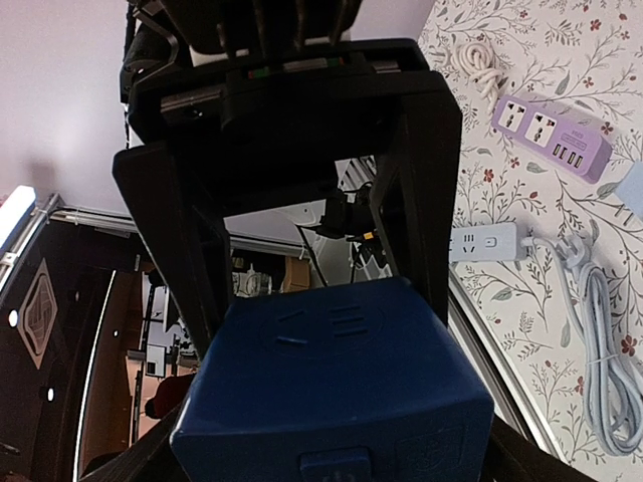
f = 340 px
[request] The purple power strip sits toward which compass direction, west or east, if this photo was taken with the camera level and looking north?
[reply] east
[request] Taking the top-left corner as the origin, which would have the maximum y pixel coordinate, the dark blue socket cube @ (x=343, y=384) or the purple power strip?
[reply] the dark blue socket cube
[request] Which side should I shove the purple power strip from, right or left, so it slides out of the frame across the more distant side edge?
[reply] right
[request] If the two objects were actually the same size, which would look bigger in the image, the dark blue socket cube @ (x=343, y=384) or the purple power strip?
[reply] the dark blue socket cube
